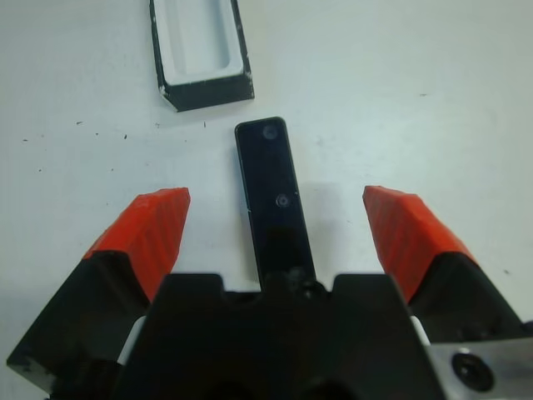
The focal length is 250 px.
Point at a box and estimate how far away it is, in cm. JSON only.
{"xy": [197, 52], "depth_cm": 14.8}
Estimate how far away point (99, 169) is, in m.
0.14
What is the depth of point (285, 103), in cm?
14.7
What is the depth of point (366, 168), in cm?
14.2
